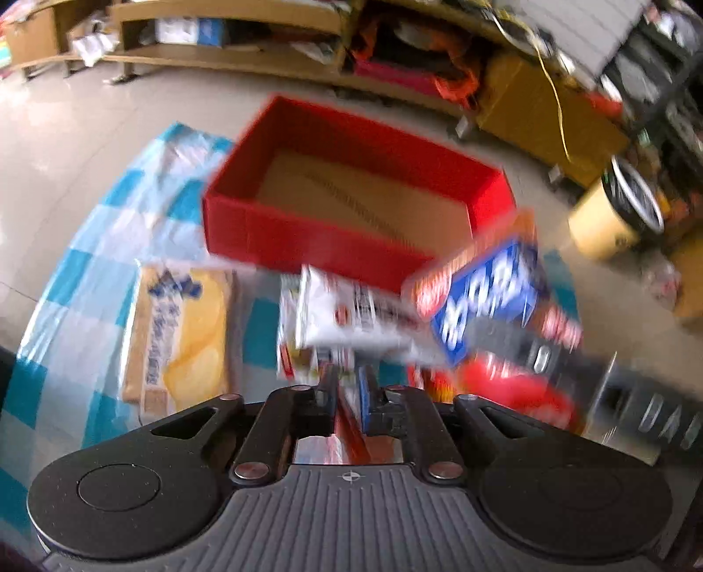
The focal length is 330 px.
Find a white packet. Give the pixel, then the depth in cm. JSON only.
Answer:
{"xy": [342, 312], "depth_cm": 23.3}

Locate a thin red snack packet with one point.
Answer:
(349, 433)

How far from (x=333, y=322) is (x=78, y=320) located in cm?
21.5

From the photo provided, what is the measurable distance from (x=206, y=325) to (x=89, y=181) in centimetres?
67.0

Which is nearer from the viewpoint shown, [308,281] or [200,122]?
[308,281]

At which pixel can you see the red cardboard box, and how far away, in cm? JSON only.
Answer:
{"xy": [307, 243], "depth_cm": 23.6}

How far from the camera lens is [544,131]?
688mm

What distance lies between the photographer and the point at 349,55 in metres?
0.663

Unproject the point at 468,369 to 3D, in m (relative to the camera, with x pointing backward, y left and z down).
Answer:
(-0.138, -0.052, 0.032)

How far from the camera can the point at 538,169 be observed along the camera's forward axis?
3.229 ft

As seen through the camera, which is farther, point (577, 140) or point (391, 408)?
point (577, 140)

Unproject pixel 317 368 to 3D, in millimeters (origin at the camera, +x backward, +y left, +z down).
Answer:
(-231, 24, 50)

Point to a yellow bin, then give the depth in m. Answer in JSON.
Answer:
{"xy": [616, 220], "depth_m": 0.698}

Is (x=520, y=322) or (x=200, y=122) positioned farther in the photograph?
(x=200, y=122)

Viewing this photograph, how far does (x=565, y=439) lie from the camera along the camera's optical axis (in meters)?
0.063

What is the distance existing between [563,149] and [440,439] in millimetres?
974

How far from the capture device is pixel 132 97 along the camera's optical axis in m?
0.683

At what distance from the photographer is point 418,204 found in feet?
1.205

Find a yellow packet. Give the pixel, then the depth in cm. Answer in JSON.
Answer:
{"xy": [185, 335], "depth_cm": 21.0}

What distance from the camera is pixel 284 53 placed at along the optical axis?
2.333ft

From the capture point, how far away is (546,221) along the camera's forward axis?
860mm

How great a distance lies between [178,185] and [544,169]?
1200 mm

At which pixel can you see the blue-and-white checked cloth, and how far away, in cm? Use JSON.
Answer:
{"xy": [88, 273], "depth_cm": 22.2}
